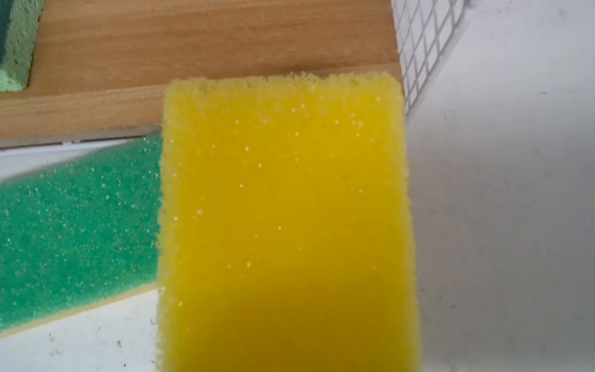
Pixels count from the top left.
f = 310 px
<question>The yellow sponge at pixel (284, 227) — depth? Roughly is fine. Spell it out.</question>
<answer>eighty millimetres</answer>
<question>Who's closer to the camera, the shelf at pixel (214, 9) or the point at (259, 240)?</question>
<answer>the point at (259, 240)</answer>
<question>Camera distance of the point at (284, 112)? Roughly is fine. Spell it out.</question>
<answer>eighty-six millimetres</answer>
<question>Please give distance of the point at (203, 192) from the shelf at pixel (214, 9). Roughly is fine. Spell it out.</question>
<answer>one hundred forty-four millimetres</answer>
<question>How far apart, point to point, are the point at (361, 314) and the yellow sponge at pixel (284, 227)? Roughly is fine. Spell it out.</question>
<answer>twenty-eight millimetres</answer>
<question>Depth estimate for the point at (203, 192), please. Roughly is fine. Spell it out.</question>
<answer>eighty-one millimetres</answer>
